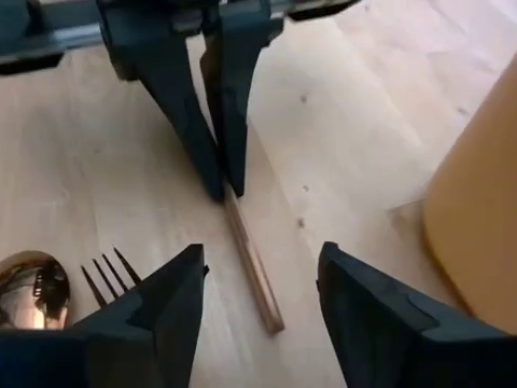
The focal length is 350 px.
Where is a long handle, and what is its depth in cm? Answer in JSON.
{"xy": [262, 290], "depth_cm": 15.5}
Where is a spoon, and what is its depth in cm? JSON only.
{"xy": [17, 300], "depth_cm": 14.4}
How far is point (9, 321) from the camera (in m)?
0.14
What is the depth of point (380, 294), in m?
0.07
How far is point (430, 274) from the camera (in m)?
0.16
